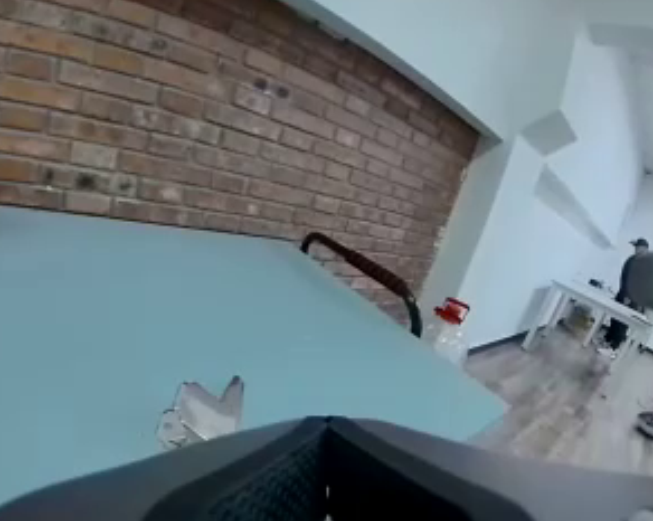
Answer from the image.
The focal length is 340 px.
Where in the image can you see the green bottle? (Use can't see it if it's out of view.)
can't see it

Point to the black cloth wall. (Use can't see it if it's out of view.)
can't see it

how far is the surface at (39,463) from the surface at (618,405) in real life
Estimated: 140.0 inches.

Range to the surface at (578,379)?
It's about 101.6 inches away.

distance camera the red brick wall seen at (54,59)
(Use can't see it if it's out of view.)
Its depth is about 21.1 inches.

